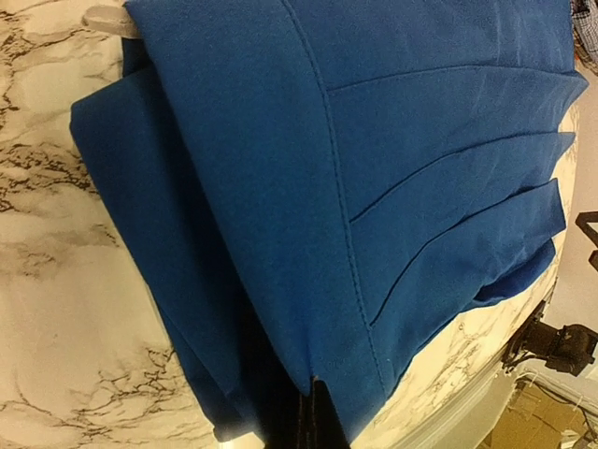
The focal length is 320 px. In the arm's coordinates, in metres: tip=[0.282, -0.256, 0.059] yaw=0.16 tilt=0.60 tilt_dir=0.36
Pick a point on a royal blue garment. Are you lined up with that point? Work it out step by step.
Royal blue garment: pixel (320, 173)
Where the gripper would land if it went straight down: (251, 331)
Error right in the image ≈ 0.034 m
Error up in the image ≈ 0.062 m
Image right, in the arm's axes = (cos(yaw), sin(yaw)) = (cos(0.16), sin(0.16)) = (0.987, 0.159)
Image up, in the arm's axes = (-sin(yaw), cos(yaw)) = (-0.159, 0.987)
Move = error right × image right + error up × image up = 0.034 × (0.987, 0.159) + 0.062 × (-0.159, 0.987) = (0.024, 0.067) m
Goal = tip + move = (0.282, -0.256) + (0.024, 0.067) = (0.306, -0.189) m
Distance to move = √(0.024² + 0.067²) = 0.071 m
Lined up (within 0.02 m)? 0.071 ≥ 0.02, so no
